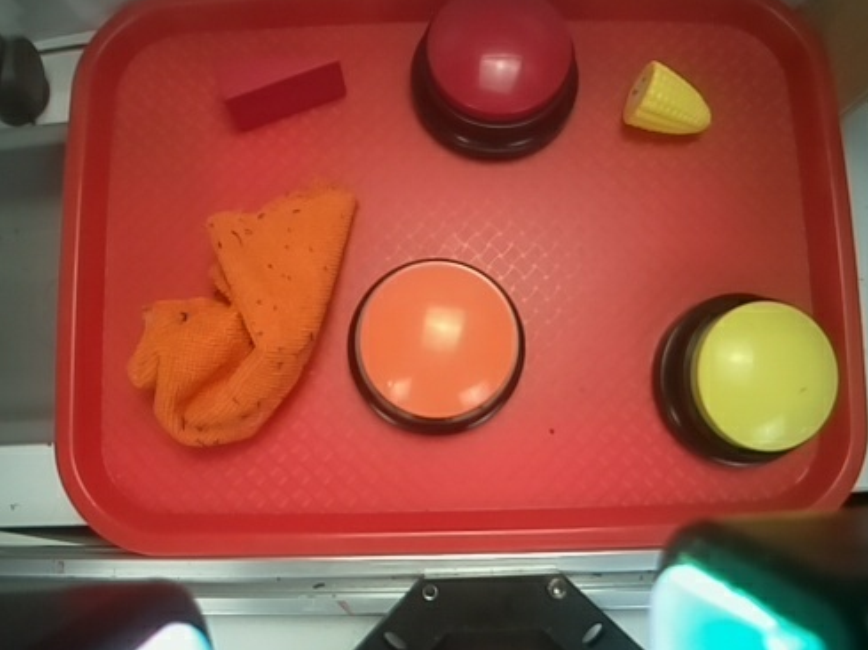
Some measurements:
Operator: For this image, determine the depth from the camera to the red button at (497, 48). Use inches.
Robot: About 10.8in from the camera.
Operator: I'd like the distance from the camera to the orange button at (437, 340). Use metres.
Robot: Its depth is about 0.266m.
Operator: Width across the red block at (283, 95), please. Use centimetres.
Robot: About 3.0cm, judging by the image.
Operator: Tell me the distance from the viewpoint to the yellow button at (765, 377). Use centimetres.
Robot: The depth is 26.2cm.
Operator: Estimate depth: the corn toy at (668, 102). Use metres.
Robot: Approximately 0.288m.
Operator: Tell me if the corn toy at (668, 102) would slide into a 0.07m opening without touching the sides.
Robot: Yes.
